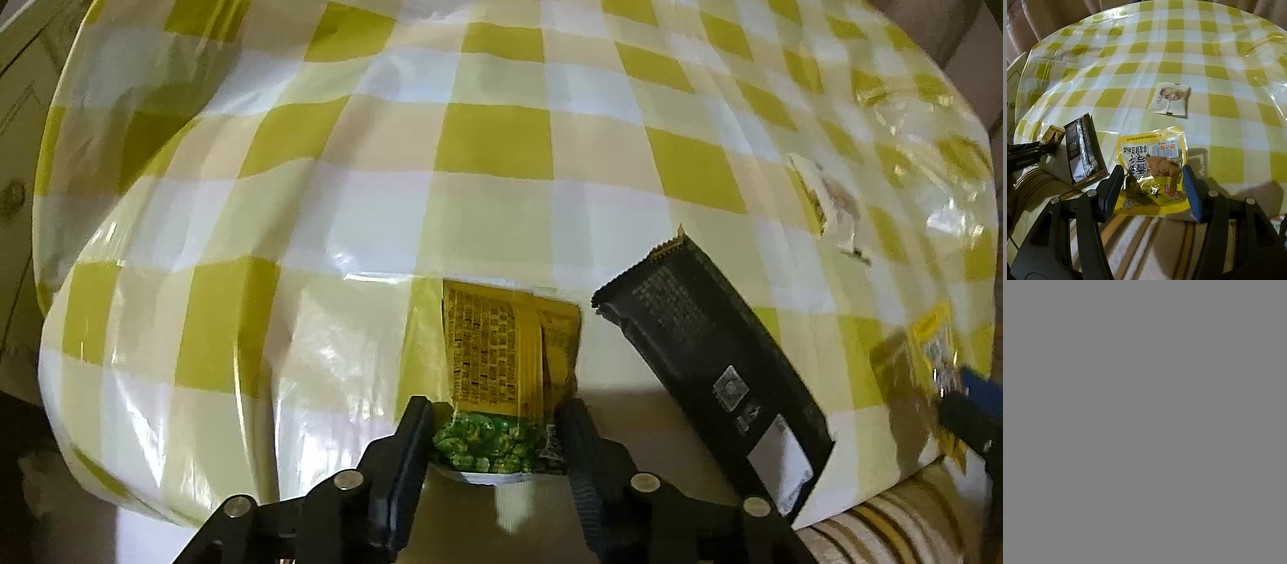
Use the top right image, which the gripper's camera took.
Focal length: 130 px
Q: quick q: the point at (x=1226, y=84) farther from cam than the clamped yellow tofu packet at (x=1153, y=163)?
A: yes
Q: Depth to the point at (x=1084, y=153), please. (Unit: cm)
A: 19.5 cm
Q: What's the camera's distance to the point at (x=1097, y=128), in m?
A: 0.229 m
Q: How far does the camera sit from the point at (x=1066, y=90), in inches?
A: 12.7 in
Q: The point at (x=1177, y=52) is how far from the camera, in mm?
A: 309 mm
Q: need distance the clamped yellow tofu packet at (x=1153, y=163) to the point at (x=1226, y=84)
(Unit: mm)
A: 239 mm
